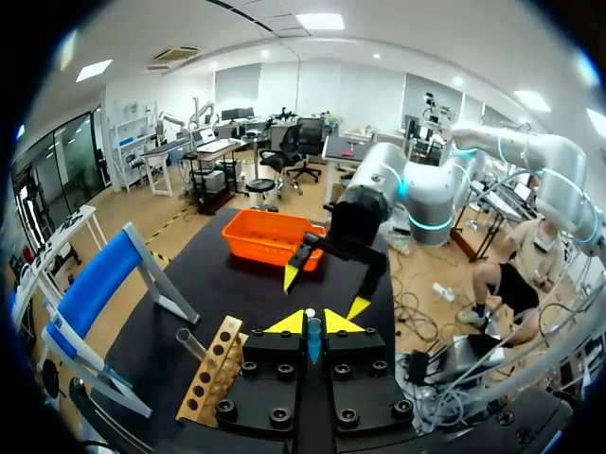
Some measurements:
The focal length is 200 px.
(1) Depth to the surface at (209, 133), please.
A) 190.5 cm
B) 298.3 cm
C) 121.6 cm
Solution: A
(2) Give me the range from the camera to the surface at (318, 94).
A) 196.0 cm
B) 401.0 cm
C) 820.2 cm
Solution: B
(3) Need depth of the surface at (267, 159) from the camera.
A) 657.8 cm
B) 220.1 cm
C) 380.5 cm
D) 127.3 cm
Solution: B
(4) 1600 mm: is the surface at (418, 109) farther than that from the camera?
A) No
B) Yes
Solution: B
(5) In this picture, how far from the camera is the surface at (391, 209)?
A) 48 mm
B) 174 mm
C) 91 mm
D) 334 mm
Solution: D
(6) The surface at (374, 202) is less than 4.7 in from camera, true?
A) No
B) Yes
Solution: A
